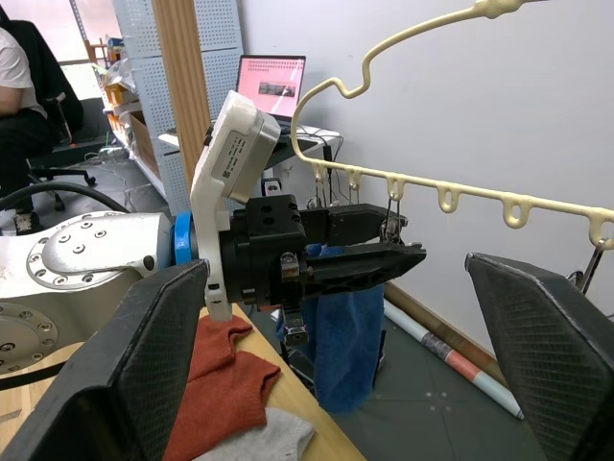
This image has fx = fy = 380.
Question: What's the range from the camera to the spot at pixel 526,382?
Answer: 7.9 centimeters or so.

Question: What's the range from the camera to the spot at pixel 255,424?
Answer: 33.4 centimeters or so.

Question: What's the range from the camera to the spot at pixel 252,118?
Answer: 15.7 centimeters or so.

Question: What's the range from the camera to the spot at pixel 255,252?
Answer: 17.9 centimeters or so.

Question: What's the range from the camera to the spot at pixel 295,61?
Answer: 128.7 centimeters or so.

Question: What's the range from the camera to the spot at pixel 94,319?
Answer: 18.0 centimeters or so.

